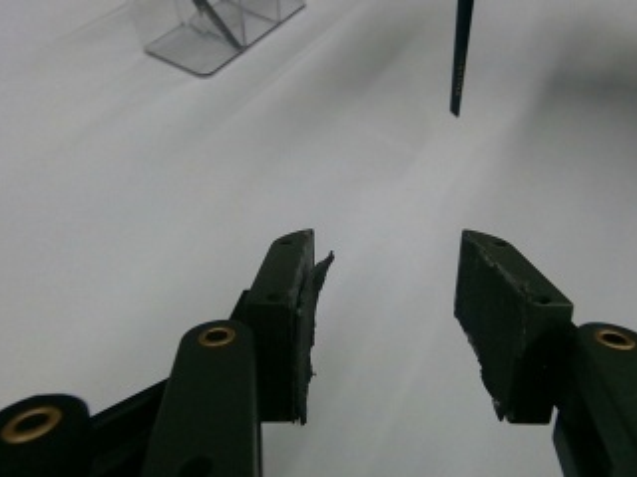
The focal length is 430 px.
For this image, determine the depth of pixel <566, 215>.
approximately 23.6 centimetres
Depth reading at pixel <140, 247>?
approximately 22.0 centimetres
I'd like the distance from the camera to pixel <212, 299>.
approximately 20.4 centimetres
Which of pixel <516, 159> and pixel <510, 324> is at the front, depth-wise?
pixel <510, 324>
What is the depth value of pixel <502, 169>?
approximately 25.4 centimetres
the camera and pixel <142, 60> more than 50 centimetres apart? (yes/no)
no
